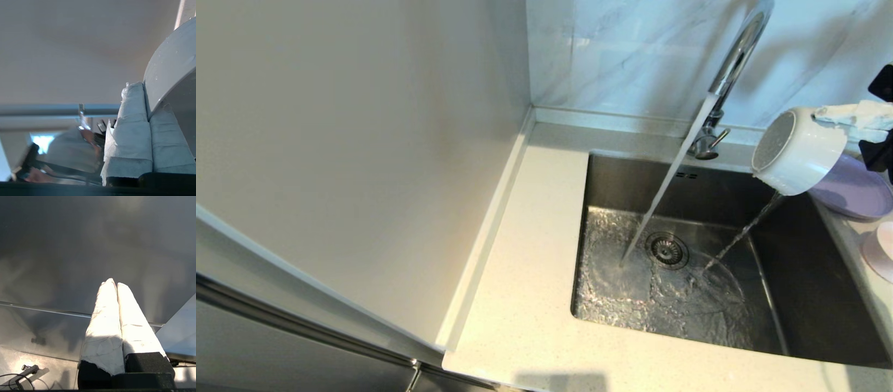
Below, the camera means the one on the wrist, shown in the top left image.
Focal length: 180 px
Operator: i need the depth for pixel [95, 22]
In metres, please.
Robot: 0.503m.
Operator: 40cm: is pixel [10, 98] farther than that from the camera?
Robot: yes
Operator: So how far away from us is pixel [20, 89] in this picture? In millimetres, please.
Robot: About 597mm.
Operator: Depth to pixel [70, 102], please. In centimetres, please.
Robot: Around 63.6cm.
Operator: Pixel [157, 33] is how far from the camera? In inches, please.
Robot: I'd say 20.9in.
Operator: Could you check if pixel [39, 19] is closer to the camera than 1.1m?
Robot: yes
